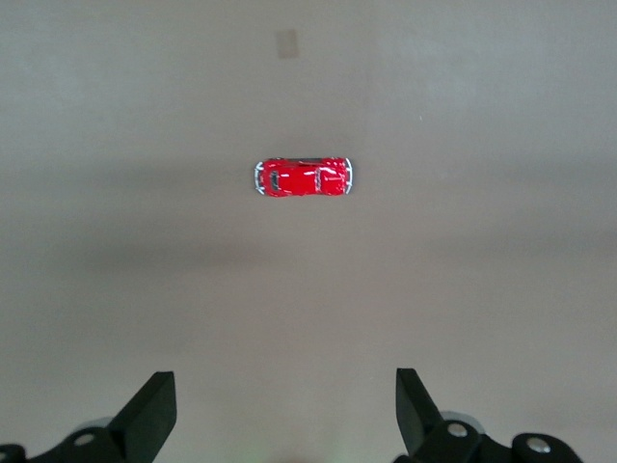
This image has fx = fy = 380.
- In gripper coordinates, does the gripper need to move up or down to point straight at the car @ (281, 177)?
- up
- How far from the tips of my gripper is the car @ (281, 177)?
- 0.306 metres
